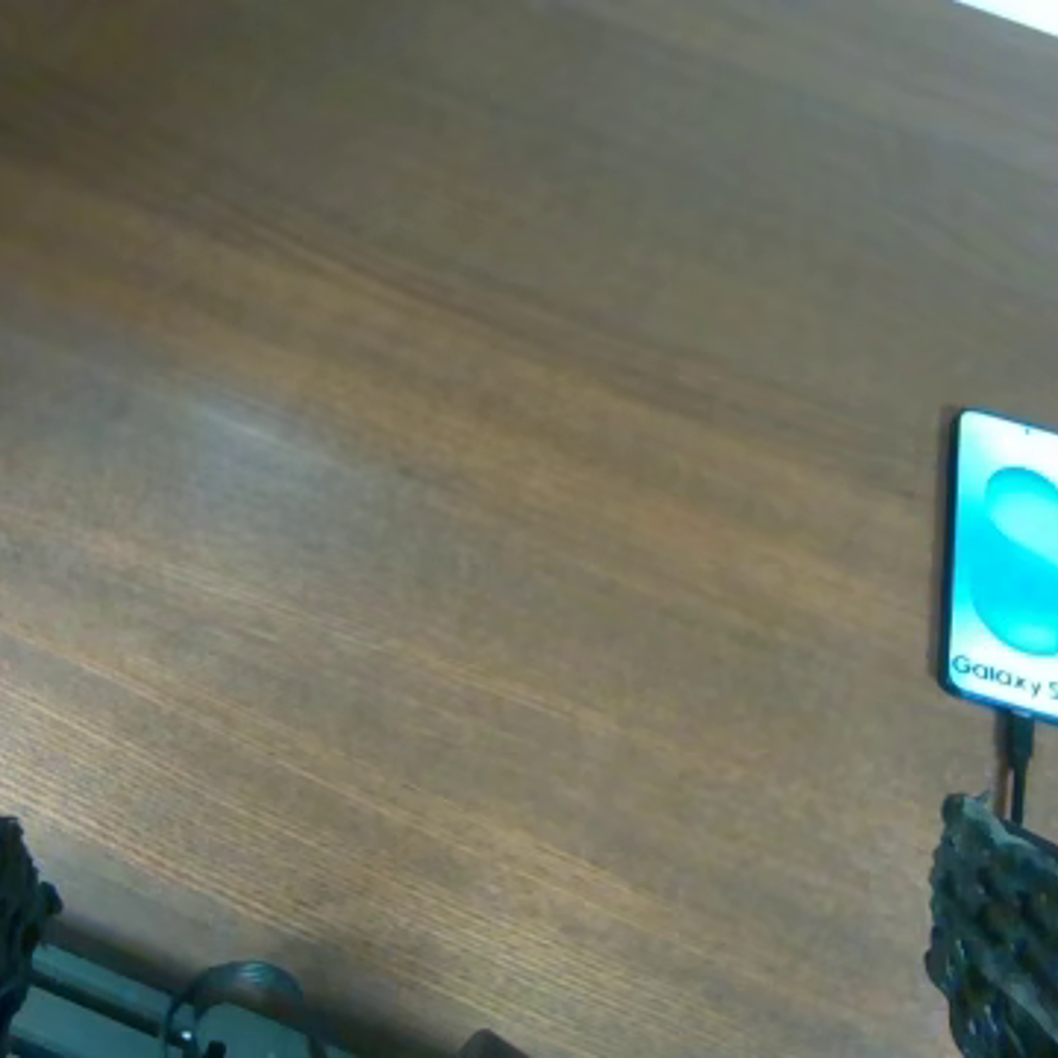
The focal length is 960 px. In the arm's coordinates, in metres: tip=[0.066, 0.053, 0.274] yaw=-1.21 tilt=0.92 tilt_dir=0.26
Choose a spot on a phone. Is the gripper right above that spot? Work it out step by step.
Phone: at (1024, 630)
Spot straight below the gripper: (385, 963)
Error right in the image ≈ 0.286 m
Error up in the image ≈ 0.144 m
Image right, in the arm's axes = (cos(yaw), sin(yaw)) = (cos(-1.21), sin(-1.21)) = (0.353, -0.936)
Image up, in the arm's axes = (-sin(yaw), cos(yaw)) = (0.936, 0.353)
Move = error right · image right + error up · image up = 0.286 · (0.353, -0.936) + 0.144 · (0.936, 0.353) = (0.236, -0.217) m
Goal = tip + move = (0.066, 0.053) + (0.236, -0.217) = (0.302, -0.164) m
Length of the move = √(0.236² + (-0.217)²) = 0.321 m
Lined up (within 0.02 m)? 0.321 ≥ 0.02, so no
